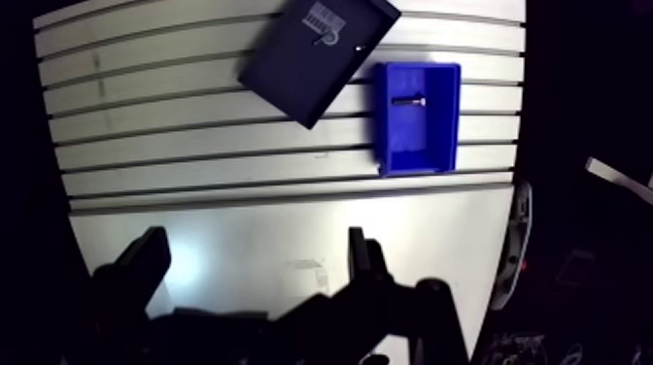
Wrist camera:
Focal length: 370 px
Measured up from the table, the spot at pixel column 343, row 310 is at 454 mm.
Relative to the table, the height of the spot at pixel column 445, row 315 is 455 mm.
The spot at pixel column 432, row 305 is 450 mm above the table.
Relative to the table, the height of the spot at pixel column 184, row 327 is 457 mm.
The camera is 535 mm above the table.
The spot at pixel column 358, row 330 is 456 mm above the table.
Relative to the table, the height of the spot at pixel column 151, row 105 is 0 mm.
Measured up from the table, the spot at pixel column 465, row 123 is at 0 mm.
